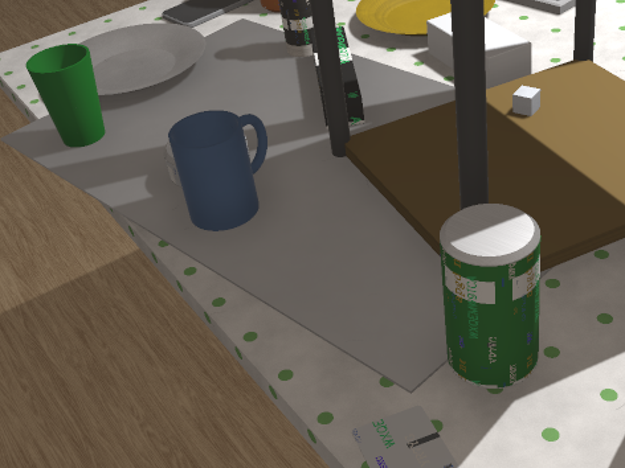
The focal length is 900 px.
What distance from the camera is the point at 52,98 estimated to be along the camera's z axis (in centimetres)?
96.6

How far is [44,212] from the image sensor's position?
266.7cm

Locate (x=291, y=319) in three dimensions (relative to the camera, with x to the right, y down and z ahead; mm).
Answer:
(-17, 70, 733)

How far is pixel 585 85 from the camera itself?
0.94 m

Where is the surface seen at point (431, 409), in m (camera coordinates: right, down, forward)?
(0.084, 0.125, 0.638)

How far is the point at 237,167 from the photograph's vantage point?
2.673ft

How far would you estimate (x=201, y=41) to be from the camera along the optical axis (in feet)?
3.76

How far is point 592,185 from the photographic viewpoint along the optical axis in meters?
0.79

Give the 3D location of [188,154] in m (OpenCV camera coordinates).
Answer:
(-0.109, -0.071, 0.795)

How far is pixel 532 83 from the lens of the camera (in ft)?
3.13

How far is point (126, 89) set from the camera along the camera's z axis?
43.24 inches

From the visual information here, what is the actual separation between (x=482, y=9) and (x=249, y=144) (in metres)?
0.43

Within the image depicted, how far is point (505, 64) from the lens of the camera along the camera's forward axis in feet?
3.20
